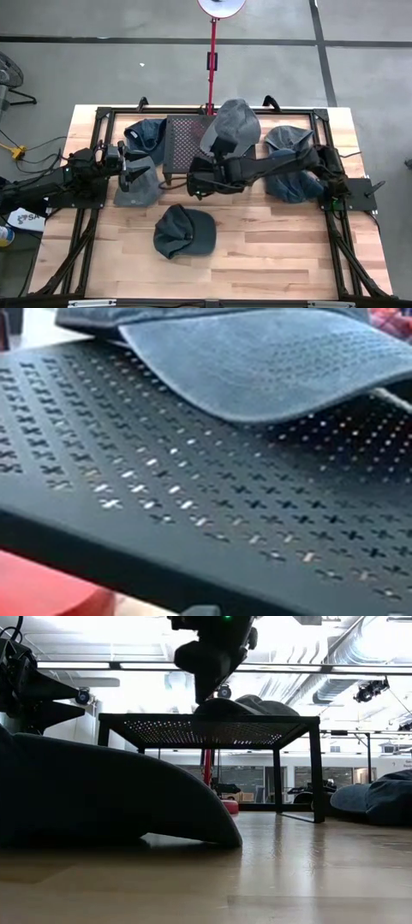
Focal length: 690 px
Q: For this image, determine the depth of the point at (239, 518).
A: 19.0 centimeters
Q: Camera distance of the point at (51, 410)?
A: 24.9 centimeters
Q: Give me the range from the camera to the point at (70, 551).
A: 17.3 centimeters
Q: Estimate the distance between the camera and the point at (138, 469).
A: 21.4 centimeters
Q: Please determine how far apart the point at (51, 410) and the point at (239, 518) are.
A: 9.1 centimeters
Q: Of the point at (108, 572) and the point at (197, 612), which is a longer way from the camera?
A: the point at (108, 572)
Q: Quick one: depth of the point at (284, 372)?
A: 29.7 centimeters
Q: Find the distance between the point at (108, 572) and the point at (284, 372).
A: 15.4 centimeters
